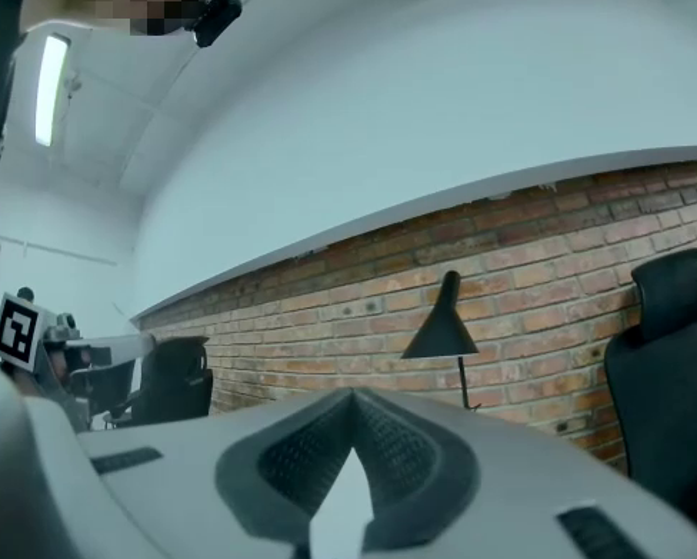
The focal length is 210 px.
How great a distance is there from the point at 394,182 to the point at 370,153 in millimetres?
140

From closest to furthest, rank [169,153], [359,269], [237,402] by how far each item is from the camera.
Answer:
[359,269] → [237,402] → [169,153]

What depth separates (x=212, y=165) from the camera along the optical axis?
1176mm

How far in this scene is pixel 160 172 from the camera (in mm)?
2187

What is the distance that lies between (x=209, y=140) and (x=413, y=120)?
1625 mm

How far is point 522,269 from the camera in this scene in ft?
1.57

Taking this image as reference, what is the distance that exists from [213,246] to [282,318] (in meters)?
0.52

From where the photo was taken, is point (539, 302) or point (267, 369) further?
point (267, 369)

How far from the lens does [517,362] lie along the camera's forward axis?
0.45 metres

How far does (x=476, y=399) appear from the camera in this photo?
0.48 meters

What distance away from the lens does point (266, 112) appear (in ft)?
3.16

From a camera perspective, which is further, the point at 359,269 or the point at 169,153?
the point at 169,153

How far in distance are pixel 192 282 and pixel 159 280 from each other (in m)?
0.72

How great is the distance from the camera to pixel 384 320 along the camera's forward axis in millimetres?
638

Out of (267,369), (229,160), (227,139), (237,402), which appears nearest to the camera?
(267,369)

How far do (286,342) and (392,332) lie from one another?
0.42 metres

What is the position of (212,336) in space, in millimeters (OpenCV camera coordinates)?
(-774, 324, 1086)

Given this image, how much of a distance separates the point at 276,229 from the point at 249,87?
4.677ft

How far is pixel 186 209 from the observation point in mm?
1269

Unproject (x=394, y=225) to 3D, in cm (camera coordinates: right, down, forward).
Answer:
(14.8, -17.3, 66.8)

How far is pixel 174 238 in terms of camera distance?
130.0 cm

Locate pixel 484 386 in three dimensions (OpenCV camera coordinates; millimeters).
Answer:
(358, 281, 477)
